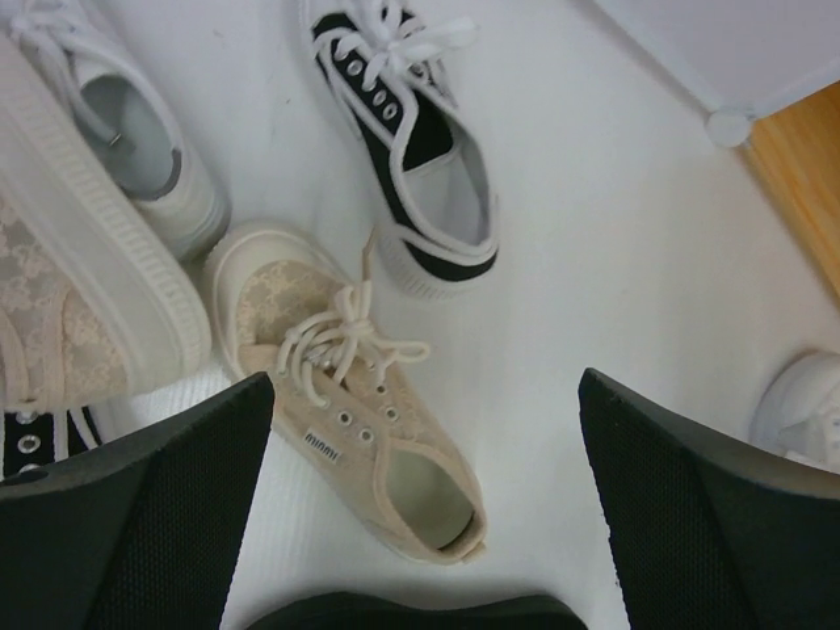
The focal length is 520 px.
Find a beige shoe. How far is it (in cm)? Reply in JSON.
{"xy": [286, 314], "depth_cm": 31.1}
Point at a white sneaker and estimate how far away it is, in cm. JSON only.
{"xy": [95, 78], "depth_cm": 26.4}
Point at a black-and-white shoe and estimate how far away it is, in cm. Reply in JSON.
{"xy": [374, 53], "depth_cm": 31.3}
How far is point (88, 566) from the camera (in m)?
0.069
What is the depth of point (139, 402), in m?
0.324
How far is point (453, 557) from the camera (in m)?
0.283
